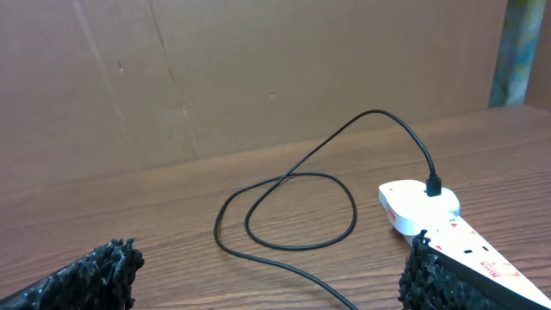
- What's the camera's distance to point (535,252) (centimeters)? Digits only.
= 28.1
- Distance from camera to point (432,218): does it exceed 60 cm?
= no
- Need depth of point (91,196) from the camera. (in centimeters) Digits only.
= 56.7
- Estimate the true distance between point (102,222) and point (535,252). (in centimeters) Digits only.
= 59.1
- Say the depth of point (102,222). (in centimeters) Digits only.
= 47.4
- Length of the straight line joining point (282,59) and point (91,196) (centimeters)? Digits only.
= 47.9
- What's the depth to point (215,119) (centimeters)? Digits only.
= 60.8
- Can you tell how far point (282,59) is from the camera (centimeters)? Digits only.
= 56.2
